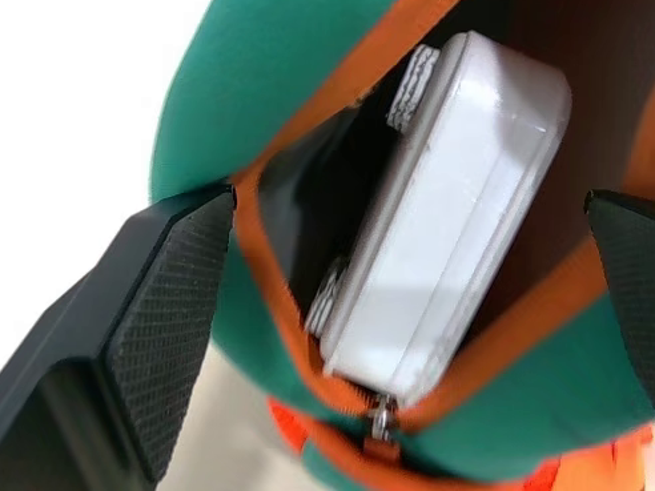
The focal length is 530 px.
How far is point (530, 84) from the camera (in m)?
0.10
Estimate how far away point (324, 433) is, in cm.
12.7
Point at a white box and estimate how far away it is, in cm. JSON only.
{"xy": [462, 213], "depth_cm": 9.9}
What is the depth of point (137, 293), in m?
0.06
